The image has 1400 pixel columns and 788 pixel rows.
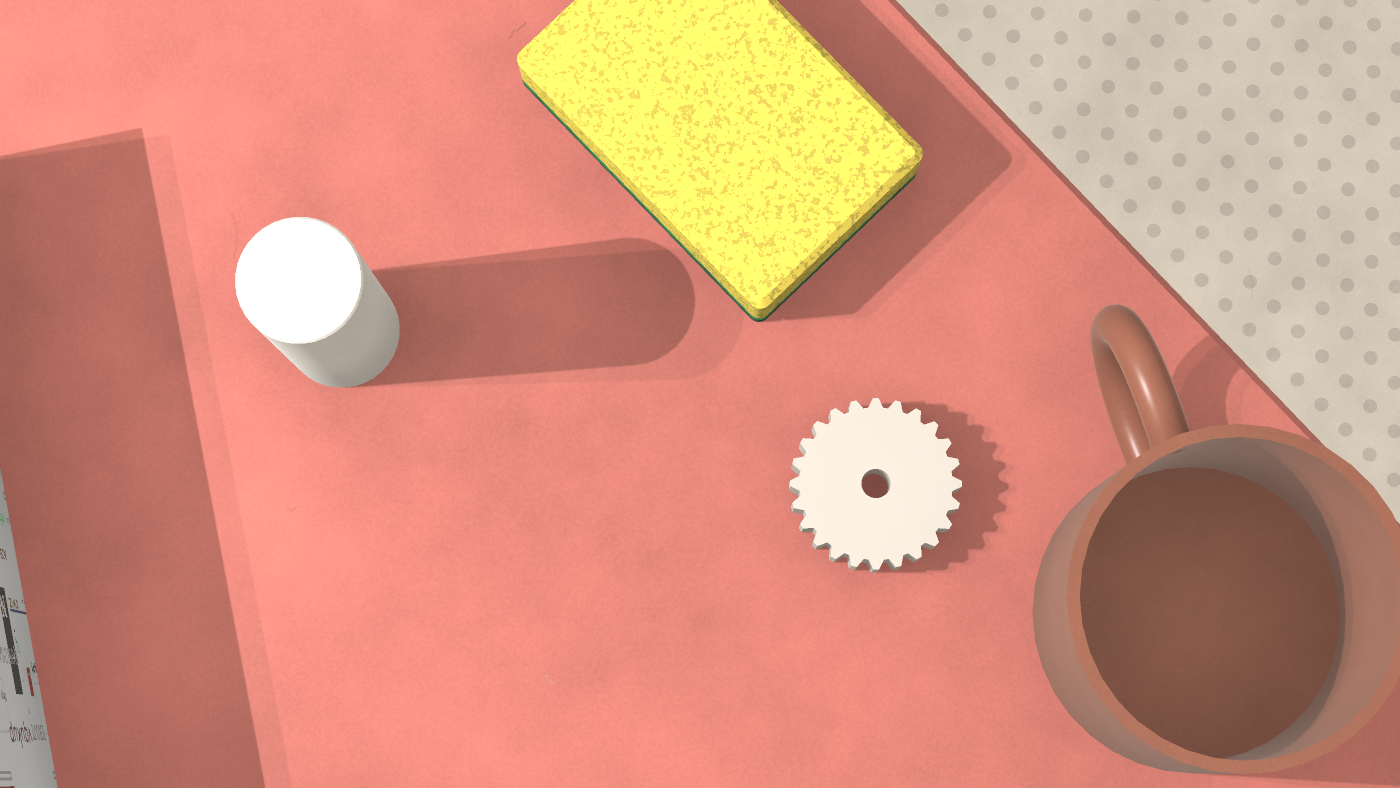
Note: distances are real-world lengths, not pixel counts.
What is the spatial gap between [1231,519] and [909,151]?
0.12 m

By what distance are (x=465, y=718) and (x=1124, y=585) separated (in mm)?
169

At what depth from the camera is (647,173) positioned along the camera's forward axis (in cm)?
78.9

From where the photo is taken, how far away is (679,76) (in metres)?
0.79

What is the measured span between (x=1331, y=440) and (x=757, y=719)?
0.72 meters

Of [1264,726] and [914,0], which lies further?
[914,0]

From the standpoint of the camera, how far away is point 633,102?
0.79m

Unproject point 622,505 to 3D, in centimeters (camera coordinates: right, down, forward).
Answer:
(-2.0, 2.8, 80.6)

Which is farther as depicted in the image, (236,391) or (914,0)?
(914,0)

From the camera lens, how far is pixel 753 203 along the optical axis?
31.02 inches

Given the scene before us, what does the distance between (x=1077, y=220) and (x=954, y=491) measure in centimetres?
7.8

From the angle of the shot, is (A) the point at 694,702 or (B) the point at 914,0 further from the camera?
(B) the point at 914,0

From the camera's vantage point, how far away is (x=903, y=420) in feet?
2.61

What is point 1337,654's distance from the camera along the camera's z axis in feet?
2.60

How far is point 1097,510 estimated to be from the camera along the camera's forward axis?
72.8 centimetres

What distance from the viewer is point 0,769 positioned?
29.05 inches

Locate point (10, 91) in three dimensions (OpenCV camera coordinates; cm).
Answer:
(-17.8, -7.8, 81.9)
